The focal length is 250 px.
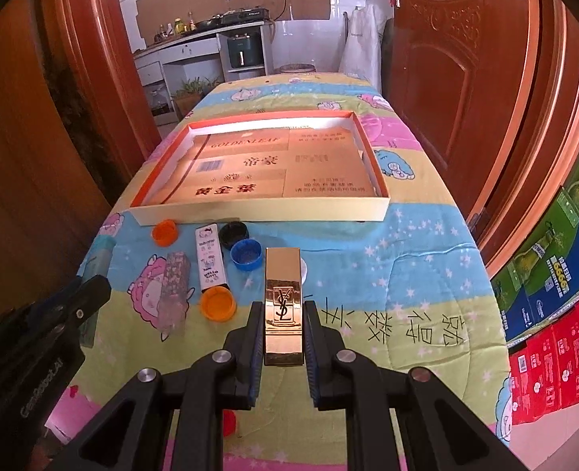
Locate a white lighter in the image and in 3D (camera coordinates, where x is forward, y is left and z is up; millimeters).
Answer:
(210, 255), at (227, 76, -19)

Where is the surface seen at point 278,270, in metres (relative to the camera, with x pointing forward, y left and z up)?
(0.120, 0.005, -0.017)

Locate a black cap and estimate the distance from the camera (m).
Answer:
(233, 234), 0.243 m

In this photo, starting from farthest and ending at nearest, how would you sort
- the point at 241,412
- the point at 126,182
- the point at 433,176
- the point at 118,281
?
the point at 126,182 → the point at 433,176 → the point at 118,281 → the point at 241,412

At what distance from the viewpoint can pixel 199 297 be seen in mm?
210

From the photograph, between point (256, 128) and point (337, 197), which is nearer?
point (337, 197)

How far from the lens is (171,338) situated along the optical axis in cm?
18.5

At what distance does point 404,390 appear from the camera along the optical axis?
59mm

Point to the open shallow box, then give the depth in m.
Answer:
[263, 215], 0.257 m

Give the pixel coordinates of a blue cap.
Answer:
[247, 254]

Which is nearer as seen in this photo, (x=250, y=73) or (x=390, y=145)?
(x=390, y=145)

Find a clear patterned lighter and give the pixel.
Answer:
(173,293)

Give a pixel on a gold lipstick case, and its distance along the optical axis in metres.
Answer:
(283,305), 0.109 metres

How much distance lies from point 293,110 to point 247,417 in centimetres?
50.5

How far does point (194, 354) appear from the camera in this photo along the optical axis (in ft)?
0.574

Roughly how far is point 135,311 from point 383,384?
0.233 metres

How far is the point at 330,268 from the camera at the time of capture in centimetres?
22.1

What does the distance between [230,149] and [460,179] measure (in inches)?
26.86

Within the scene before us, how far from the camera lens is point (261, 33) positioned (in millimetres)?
1381

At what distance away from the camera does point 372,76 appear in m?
1.272

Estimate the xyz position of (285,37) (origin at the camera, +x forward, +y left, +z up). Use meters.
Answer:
(1.604, 0.029, 1.696)

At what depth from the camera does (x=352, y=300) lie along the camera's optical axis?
199mm
